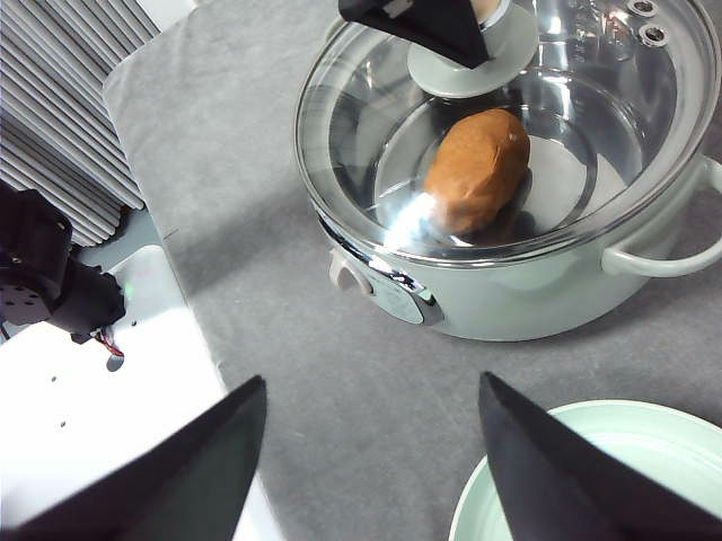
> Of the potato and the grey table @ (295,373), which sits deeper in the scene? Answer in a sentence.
Of the potato and the grey table, the one with the larger depth is the grey table.
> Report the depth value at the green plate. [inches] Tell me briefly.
The green plate sits 12.3 in from the camera.
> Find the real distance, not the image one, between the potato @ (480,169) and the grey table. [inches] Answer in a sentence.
The segment joining the potato and the grey table has a length of 8.5 in.
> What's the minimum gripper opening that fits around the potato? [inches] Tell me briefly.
Width-wise, the potato comes in at 2.6 in.
